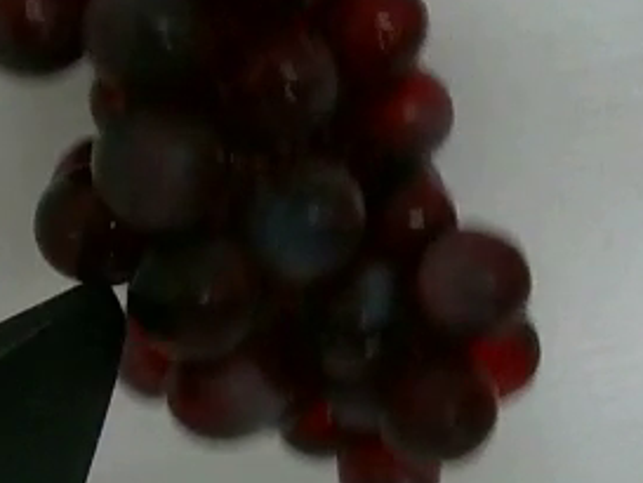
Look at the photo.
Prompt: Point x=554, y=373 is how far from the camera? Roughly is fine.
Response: Approximately 0.21 m

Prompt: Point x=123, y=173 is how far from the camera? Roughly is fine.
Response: Approximately 0.13 m

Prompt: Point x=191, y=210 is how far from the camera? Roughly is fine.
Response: Approximately 0.13 m

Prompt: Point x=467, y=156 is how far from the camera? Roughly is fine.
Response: Approximately 0.20 m

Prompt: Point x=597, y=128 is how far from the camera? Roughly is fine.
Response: Approximately 0.20 m

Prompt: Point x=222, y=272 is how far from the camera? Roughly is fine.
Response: Approximately 0.13 m

